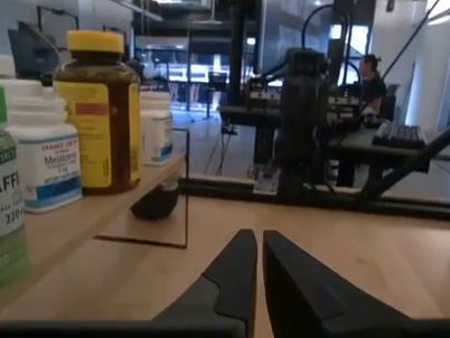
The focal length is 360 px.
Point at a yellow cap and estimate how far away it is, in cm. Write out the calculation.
Position in the image: (86, 40)
Endpoints: (67, 39), (123, 42)
Size in the image = √((123 - 67)² + (42 - 39)²) = 56 px
Actual size ≈ 4.3 cm
Distance = focal length · actual size / size in the image = 360 · 4.3 / 56 = 27.6 cm
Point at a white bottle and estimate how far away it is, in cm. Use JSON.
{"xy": [39, 130], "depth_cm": 25.2}
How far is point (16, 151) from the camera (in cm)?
17.4
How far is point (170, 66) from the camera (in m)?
5.000
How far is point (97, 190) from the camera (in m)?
0.311
